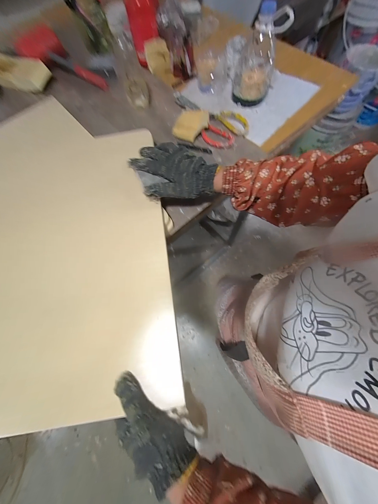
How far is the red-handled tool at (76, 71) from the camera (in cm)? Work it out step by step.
Opposite edges: (49, 55), (107, 86)
Real size across the view ≈ 20.7 cm
Size in pixels = √((107 − 49)² + (86 − 55)²) = 66 px
Focal length ≈ 180 px
Distance = focal length × real size / size in pixels = 180 × 20.7 / 66 = 56.5 cm
